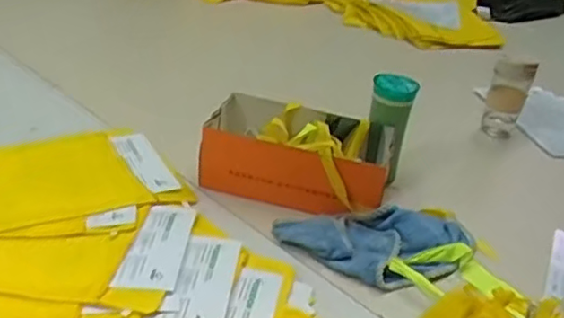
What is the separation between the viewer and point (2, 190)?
0.996 metres

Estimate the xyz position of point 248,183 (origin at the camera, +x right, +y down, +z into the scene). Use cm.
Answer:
(-5.4, 4.1, 104.0)

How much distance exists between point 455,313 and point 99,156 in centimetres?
82.1

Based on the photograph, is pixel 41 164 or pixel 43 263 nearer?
pixel 43 263

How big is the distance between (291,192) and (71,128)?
18.34 inches

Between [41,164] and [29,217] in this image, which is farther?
[41,164]

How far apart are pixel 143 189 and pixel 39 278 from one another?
242 mm

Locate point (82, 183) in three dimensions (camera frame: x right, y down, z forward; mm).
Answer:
(-321, 40, 1027)

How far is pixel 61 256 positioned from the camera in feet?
2.742

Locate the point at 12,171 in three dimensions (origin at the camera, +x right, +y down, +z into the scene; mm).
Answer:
(-441, 20, 1044)

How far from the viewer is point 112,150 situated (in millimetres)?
1114

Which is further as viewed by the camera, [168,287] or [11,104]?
[11,104]

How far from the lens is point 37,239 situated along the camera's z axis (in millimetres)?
867

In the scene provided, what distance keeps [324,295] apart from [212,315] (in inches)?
6.47

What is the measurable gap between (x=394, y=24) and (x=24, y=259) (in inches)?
52.55

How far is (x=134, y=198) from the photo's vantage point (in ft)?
3.236

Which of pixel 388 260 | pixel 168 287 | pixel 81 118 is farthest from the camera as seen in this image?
pixel 81 118

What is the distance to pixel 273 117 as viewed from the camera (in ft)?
3.675

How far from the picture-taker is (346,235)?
3.107 ft

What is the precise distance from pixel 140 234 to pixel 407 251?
0.397 m

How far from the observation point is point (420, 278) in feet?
2.900

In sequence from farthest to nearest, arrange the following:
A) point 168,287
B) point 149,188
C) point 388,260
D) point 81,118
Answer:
point 81,118, point 149,188, point 388,260, point 168,287

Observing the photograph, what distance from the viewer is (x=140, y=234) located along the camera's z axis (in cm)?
90.5
